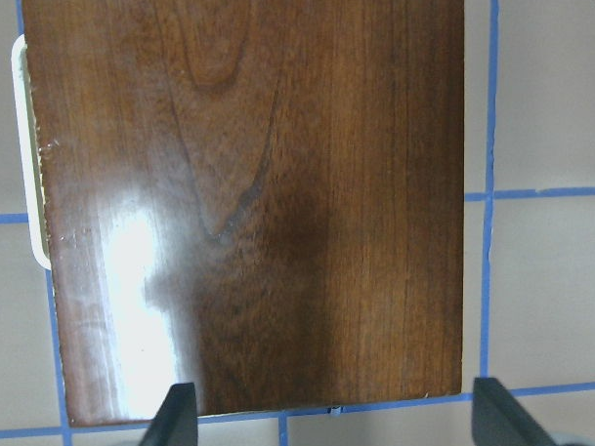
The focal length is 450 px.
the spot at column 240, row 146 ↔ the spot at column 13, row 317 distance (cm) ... 37.0
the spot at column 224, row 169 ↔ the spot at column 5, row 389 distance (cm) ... 40.8
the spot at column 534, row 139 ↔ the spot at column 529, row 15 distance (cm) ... 13.3
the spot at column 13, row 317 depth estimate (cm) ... 48.2
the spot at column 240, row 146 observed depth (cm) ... 27.7
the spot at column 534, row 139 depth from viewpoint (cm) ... 51.0
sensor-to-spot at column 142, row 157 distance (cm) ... 27.2
